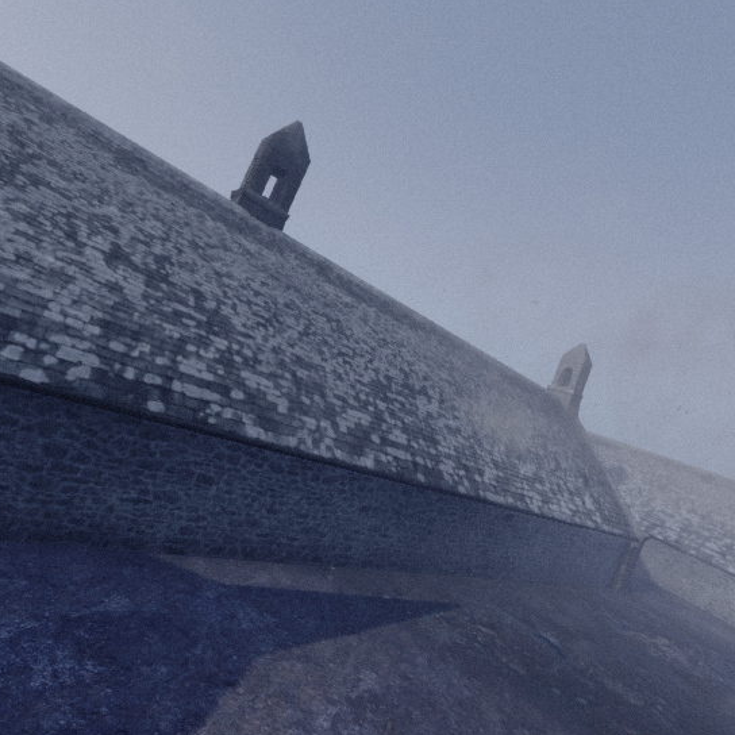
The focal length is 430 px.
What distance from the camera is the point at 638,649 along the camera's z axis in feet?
50.7

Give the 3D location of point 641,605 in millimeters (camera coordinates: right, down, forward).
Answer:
(13906, 12057, 21695)

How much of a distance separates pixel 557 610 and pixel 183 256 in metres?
17.7

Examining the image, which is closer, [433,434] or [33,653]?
[33,653]

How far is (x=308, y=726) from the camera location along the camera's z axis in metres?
6.74

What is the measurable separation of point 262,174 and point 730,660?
28008mm

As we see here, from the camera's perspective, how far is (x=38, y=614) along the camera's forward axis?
6.90 m

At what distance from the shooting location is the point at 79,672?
620cm

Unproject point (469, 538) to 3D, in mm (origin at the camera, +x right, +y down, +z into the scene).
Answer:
(3677, 6077, 15506)

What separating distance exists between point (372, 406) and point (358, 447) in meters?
1.94

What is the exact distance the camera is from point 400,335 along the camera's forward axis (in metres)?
18.4

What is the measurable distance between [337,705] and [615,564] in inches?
837

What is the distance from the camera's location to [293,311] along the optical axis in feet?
46.8

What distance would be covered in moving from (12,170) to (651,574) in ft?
128

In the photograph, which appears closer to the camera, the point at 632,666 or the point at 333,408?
the point at 333,408

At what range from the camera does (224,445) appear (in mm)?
9997

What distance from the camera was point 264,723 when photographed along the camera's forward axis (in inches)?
256

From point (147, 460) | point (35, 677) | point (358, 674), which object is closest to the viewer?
point (35, 677)

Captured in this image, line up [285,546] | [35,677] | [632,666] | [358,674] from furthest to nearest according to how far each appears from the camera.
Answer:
[632,666] → [285,546] → [358,674] → [35,677]

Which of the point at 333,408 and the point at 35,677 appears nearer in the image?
the point at 35,677

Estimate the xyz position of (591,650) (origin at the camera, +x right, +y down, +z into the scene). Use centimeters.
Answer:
(710, 893, 1367)

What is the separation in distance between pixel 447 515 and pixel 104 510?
32.7ft

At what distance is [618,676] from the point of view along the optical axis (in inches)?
496
